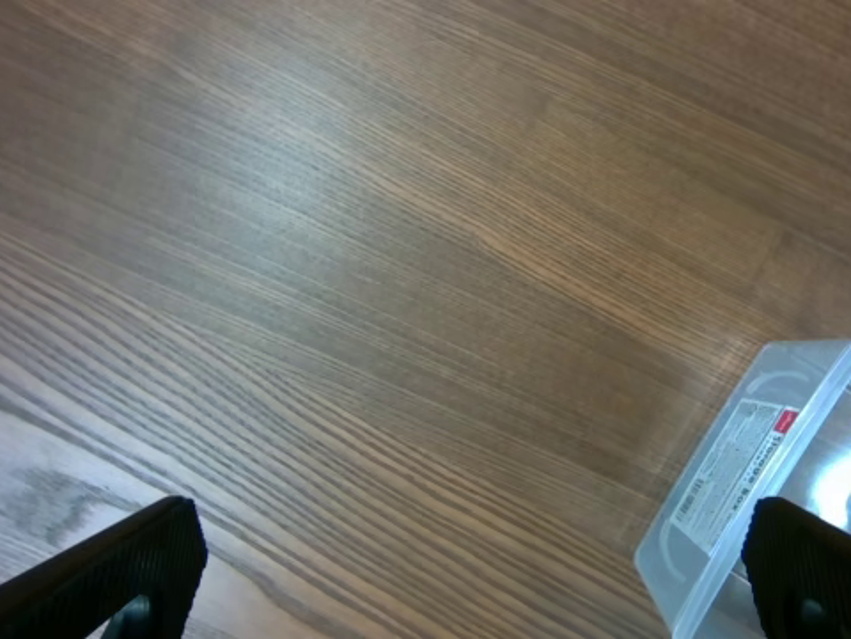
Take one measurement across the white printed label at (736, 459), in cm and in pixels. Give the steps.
True size ~ 7.9 cm
Edge pixels: (688, 537), (771, 404)
Size in the image = sqrt((771 - 688)**2 + (537 - 404)**2) = 157 px
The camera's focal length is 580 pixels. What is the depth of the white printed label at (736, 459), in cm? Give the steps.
Depth = focal length * true size / size in the image = 580 * 7.9 / 157 = 29.2 cm
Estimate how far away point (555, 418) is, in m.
0.345
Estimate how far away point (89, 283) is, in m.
0.334
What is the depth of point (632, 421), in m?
0.347
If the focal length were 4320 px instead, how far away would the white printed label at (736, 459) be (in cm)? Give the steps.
Depth = focal length * true size / size in the image = 4320 * 7.9 / 157 = 217.4 cm
